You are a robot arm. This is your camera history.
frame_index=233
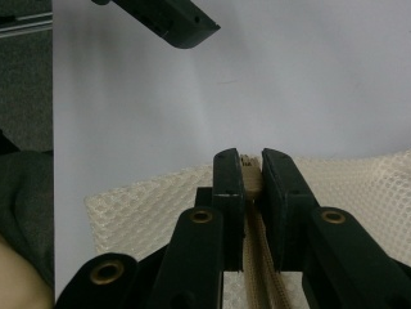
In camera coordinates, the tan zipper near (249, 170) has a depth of 9.0cm.
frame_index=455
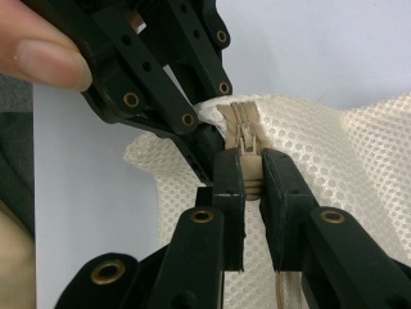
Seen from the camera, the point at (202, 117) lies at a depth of 10.7cm.
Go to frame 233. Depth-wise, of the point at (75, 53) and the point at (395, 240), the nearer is the point at (395, 240).
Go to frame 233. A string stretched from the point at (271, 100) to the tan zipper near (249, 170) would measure 10.4cm.
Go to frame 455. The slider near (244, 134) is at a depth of 9.3cm.
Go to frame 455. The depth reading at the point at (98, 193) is 16.8cm.
